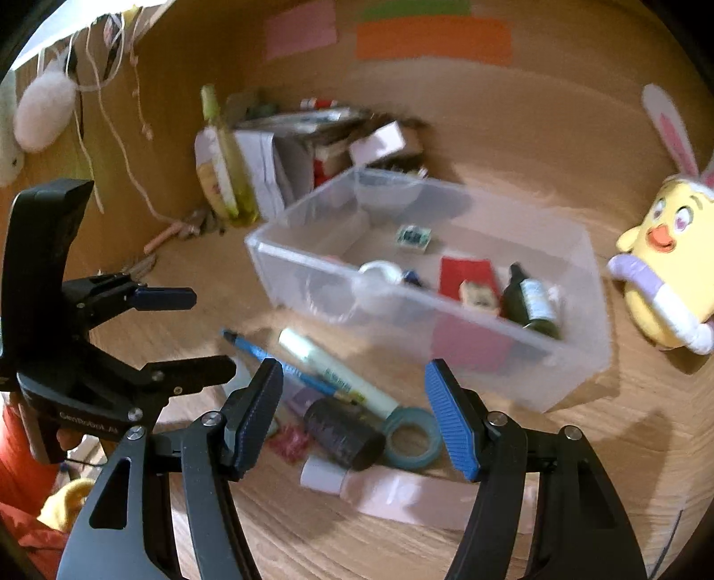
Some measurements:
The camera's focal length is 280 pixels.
depth at point (212, 383) (centimetres)	14
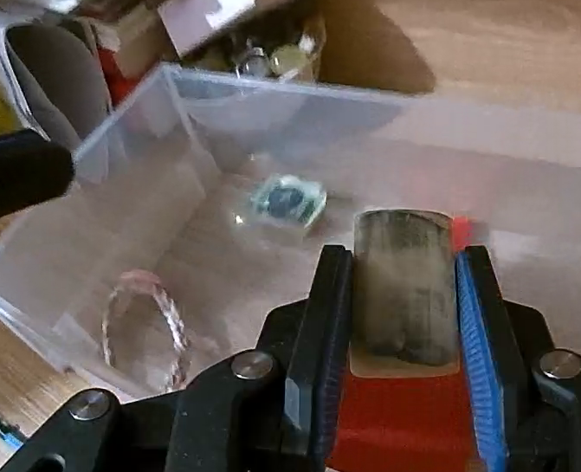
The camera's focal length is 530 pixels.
depth at point (459, 443) (centimetres)	17
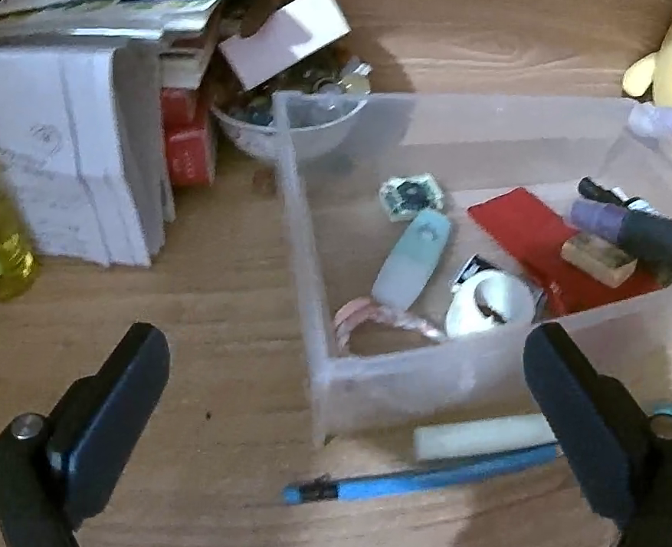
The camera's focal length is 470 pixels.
depth at point (461, 277) (centimetres)	25
